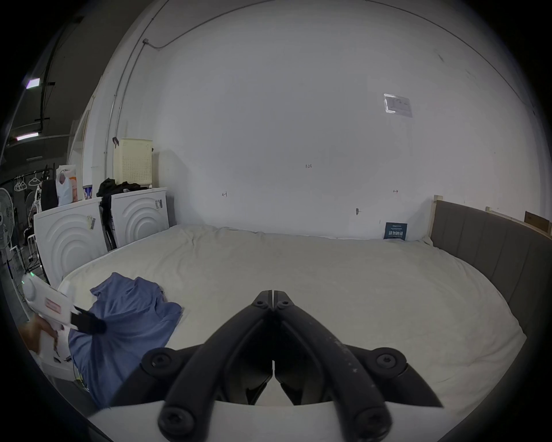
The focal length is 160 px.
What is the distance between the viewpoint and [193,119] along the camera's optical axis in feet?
3.85

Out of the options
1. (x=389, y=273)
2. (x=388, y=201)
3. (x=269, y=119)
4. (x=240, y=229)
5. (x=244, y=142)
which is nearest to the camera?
(x=389, y=273)

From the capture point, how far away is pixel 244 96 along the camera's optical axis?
1.01m

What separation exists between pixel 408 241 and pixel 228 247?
115.4cm

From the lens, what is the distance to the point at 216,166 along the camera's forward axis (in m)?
1.21

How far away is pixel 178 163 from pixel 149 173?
1.103 feet

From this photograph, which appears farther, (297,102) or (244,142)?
(244,142)

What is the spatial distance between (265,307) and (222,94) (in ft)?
5.05

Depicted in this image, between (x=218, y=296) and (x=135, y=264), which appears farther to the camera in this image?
(x=135, y=264)

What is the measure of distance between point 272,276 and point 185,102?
1728 mm

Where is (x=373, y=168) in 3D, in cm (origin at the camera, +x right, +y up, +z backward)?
(64.4, 34.7, -91.9)

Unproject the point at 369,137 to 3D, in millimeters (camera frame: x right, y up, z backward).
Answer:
(618, 560, -878)

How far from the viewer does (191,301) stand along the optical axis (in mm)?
416

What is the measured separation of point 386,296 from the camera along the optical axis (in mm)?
413

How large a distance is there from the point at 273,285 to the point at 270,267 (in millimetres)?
127

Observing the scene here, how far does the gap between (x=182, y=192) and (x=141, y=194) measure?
16.31 inches

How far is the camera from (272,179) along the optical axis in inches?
43.80

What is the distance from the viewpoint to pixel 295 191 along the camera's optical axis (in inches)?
42.86

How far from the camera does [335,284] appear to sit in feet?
1.70

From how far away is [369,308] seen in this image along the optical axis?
0.38m

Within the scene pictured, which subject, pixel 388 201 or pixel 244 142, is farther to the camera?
pixel 244 142

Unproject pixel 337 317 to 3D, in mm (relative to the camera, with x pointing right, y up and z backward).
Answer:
(164, -256, -369)

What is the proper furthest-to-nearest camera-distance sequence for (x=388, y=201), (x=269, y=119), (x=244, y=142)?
(x=244, y=142)
(x=269, y=119)
(x=388, y=201)
